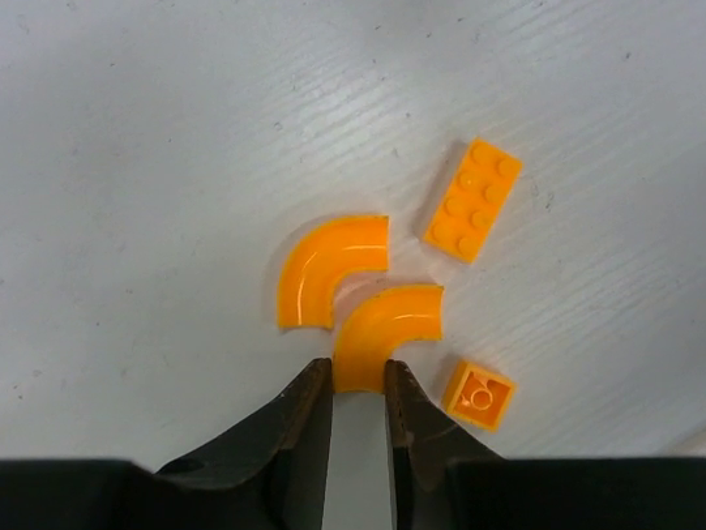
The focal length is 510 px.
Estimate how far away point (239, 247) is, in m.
0.149
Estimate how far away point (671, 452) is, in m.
0.162
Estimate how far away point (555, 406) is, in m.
0.159
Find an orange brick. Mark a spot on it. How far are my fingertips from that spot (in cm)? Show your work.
Where the fingertips would meet: at (366, 372), depth: about 14.9 cm
Orange brick: at (475, 197), depth: about 14.7 cm
Ahead = object depth - fingertip depth = 14.7 - 14.9 = -0.2 cm
Right of the fingertips: about 3.1 cm
Down from the fingertips: about -5.0 cm
Total distance = sqrt(ahead^2 + right^2 + down^2) = sqrt((-0.2)^2 + 3.1^2 + (-5.0)^2) = 5.9 cm
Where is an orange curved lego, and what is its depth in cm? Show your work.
Pixel: (347, 244)
Opposite edges: (332, 221), (332, 327)
Span in pixels = 327 - 221 = 106 px
True span: about 3.1 cm
Distance from the camera = focal length * true span / span in pixels = 510 * 3.1 / 106 = 14.9 cm
